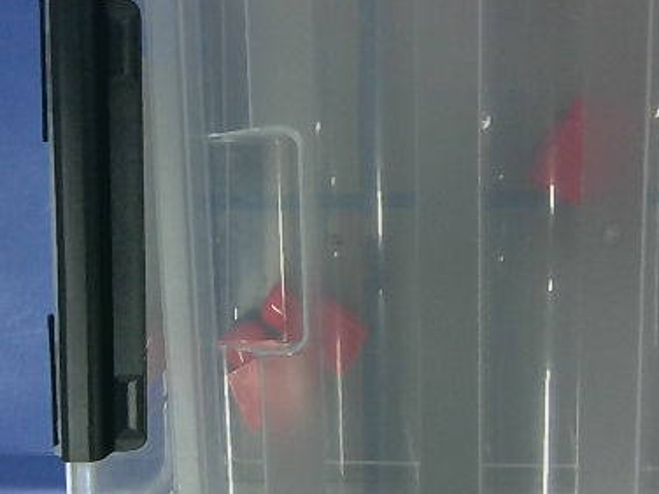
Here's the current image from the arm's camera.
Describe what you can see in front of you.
A clear, cloudy plastic container or lid fills most of the view, with a black plastic piece along its left edge. Several red objects show blurrily through the plastic, some towards the lower left and one at the upper right. A blue surface is visible at the far left.
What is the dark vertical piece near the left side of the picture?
A black plastic clip or latch
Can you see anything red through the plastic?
Yes, there are red objects visible through it.
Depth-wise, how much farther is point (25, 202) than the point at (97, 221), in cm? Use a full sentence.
Point (25, 202) sits deeper in the scene than the point at (97, 221), by 16.9 centimeters.
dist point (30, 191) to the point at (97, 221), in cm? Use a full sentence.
Measured point to point, point (30, 191) and the point at (97, 221) are 19.1 centimeters apart.
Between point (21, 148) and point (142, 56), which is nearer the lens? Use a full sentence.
Comparing point (142, 56) and point (21, 148), the smaller distance from the camera belongs to point (142, 56).
